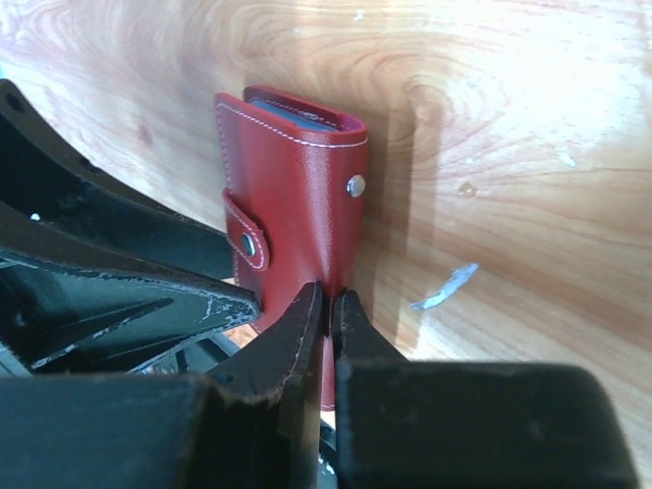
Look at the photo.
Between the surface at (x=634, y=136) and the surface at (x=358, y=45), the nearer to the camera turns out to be the surface at (x=634, y=136).
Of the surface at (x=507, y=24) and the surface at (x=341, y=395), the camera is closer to the surface at (x=341, y=395).
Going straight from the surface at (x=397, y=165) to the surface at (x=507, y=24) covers 0.05 m.
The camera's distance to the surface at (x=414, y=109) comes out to 0.12 m.
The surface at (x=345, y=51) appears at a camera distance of 0.13 m.
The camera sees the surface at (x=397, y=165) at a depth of 0.13 m.
